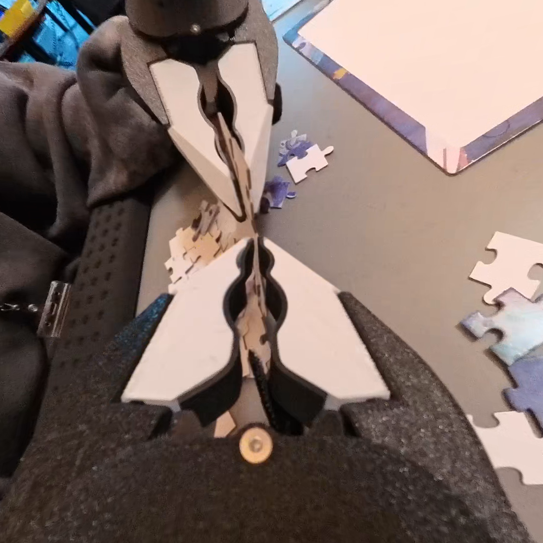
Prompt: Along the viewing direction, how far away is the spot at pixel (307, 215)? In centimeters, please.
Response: 22.8 cm.

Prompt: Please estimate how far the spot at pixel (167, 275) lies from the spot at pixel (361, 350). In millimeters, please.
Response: 240 mm.

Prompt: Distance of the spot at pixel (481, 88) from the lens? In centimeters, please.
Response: 20.2 cm.

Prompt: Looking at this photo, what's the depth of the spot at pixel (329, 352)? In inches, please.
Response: 3.0 in.

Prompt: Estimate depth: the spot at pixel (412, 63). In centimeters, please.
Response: 23.7 cm.

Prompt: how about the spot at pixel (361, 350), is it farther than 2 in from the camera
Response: Yes.

